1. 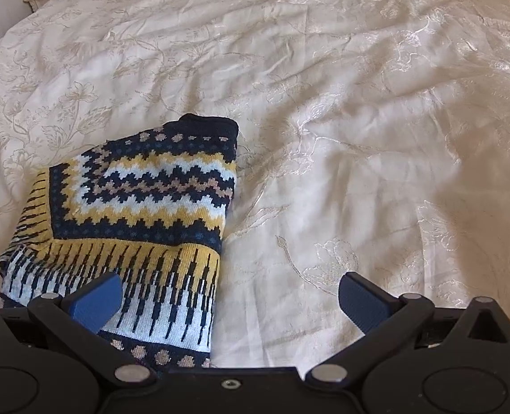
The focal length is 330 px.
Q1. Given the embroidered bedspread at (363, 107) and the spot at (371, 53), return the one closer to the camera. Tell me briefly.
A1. The embroidered bedspread at (363, 107), I think.

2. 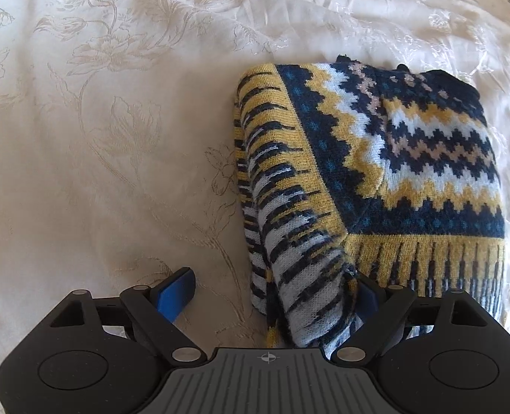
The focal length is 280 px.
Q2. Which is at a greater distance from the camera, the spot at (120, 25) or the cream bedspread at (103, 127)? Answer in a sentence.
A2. The farther one is the spot at (120, 25).

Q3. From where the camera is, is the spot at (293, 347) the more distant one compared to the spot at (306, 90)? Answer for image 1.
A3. no

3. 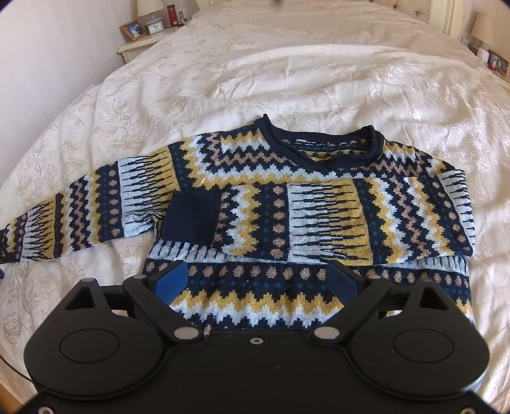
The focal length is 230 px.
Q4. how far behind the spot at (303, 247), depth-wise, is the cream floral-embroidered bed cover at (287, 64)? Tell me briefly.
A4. 10.4 inches more distance.

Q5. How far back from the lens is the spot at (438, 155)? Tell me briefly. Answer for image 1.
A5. Around 13.4 inches.

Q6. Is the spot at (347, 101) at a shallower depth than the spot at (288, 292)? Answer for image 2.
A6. no

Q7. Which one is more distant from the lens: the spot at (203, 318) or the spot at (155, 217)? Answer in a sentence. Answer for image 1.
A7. I think the spot at (155, 217).

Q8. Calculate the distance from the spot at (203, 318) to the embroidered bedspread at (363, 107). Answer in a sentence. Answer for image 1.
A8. My estimate is 12.6 inches.

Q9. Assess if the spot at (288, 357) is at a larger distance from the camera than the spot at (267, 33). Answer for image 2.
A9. no

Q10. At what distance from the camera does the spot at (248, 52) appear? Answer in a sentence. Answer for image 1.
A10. The camera is 19.6 inches from the spot at (248, 52).

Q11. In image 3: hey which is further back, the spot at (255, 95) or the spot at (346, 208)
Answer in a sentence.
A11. That's the spot at (255, 95).

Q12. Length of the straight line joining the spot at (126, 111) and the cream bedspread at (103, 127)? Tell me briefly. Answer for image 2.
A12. Somewhere around 0.7 inches.

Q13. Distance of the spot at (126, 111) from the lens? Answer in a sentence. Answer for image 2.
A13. It's about 6.3 inches away.

